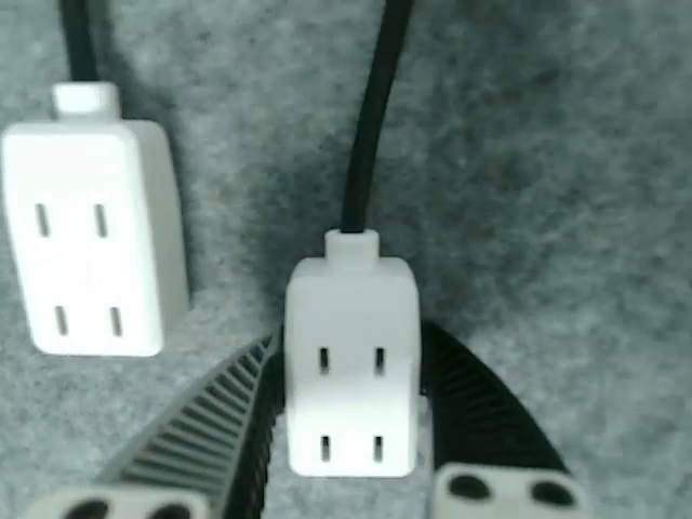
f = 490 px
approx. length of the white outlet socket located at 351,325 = 2.2 in
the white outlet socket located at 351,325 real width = 1.2 in
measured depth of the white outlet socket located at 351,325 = 4.0 in
